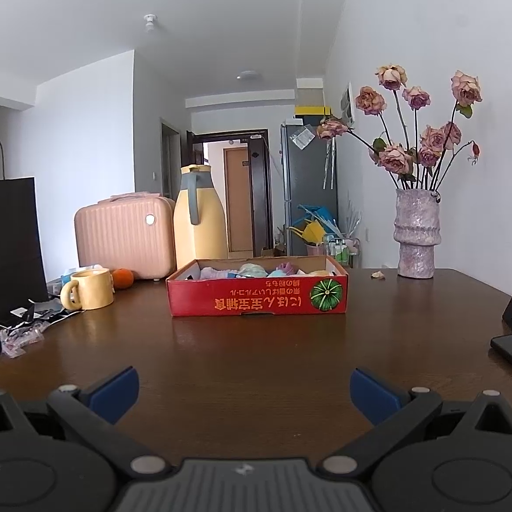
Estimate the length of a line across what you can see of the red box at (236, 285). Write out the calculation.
Actual size ≈ 32.3 cm
Edge pixels: (167, 287), (347, 284)
Size in the image = √((347 - 167)² + (287 - 284)²) = 180 px
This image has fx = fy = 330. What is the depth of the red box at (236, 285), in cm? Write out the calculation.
Distance = focal length × actual size / size in the image = 330 × 32.3 / 180 = 59.2 cm
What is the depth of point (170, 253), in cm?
88.9
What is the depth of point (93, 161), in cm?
288.3
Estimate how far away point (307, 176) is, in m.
3.224
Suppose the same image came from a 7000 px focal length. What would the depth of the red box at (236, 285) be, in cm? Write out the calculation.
Distance = focal length × actual size / size in the image = 7000 × 32.3 / 180 = 1256.1 cm
